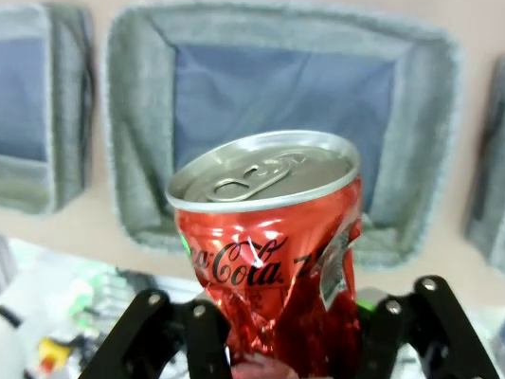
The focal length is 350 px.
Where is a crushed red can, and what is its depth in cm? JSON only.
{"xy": [269, 204], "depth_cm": 9.7}
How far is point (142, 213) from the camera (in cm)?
32.5
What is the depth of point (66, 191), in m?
0.326
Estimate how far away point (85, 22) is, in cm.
31.0
